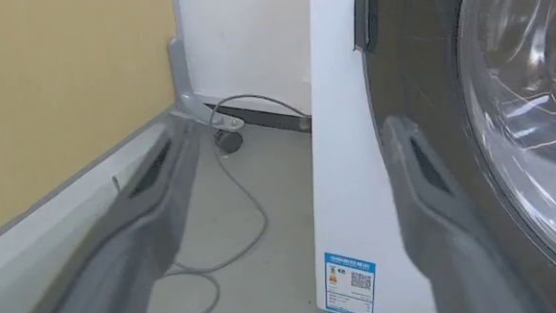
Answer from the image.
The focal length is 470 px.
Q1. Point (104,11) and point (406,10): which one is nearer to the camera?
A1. Out of point (104,11) and point (406,10), closest to the camera is point (406,10).

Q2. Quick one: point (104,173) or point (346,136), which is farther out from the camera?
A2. Measured from the camera, the farther of point (346,136) and point (104,173) is point (104,173).

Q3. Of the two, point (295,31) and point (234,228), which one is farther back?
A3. As for point (295,31) and point (234,228), the farther away is point (295,31).

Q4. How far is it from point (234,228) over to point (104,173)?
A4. The 3D distance between point (234,228) and point (104,173) comes to 0.338 meters.

